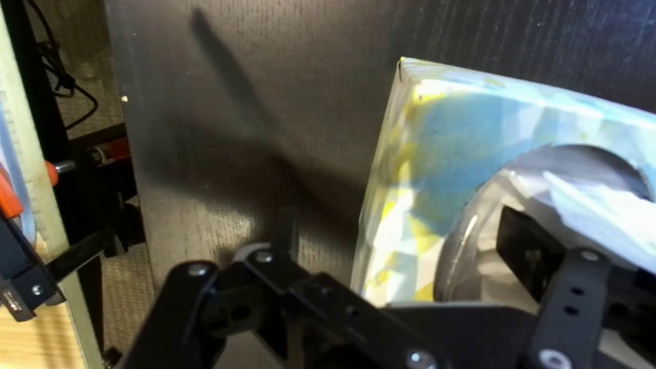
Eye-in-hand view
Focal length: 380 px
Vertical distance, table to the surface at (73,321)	3 cm
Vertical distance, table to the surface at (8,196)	4 cm
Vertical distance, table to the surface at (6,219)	5 cm
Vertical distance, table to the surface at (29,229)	4 cm
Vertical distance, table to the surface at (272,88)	0 cm
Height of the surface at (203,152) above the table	0 cm
